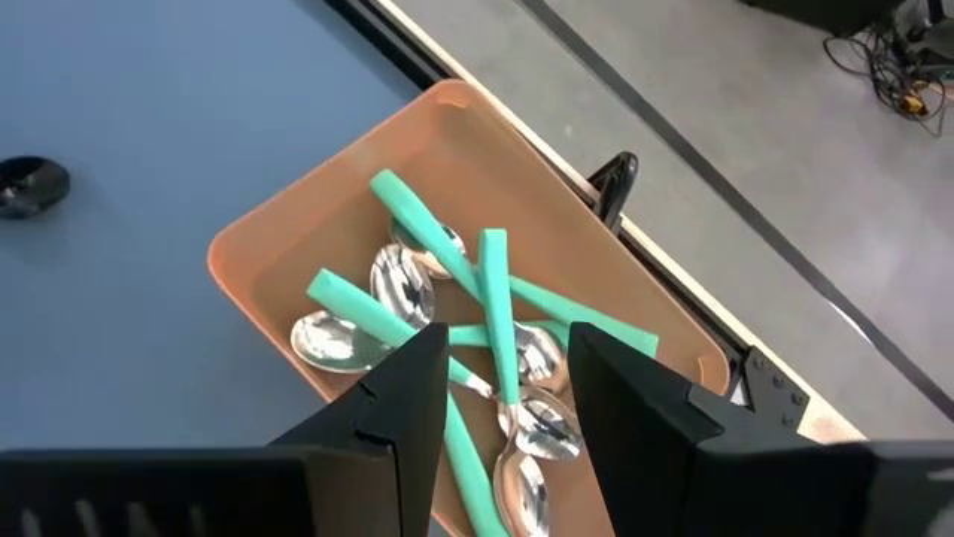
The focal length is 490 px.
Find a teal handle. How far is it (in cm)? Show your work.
Location: (561, 308)
Opposite edges: (512, 288), (656, 348)
Span in the image = sqrt((656 - 512)^2 + (348 - 288)^2) = 156 px
Actual span ≈ 10.6 cm
Distance = focal length * actual span / span in the image = 490 * 10.6 / 156 = 33.3 cm
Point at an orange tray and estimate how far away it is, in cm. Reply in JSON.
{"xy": [444, 142], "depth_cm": 34.5}
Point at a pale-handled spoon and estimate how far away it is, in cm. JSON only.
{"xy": [522, 501], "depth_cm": 29.1}
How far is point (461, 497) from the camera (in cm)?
29.1
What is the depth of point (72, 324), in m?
0.263
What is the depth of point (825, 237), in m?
1.699
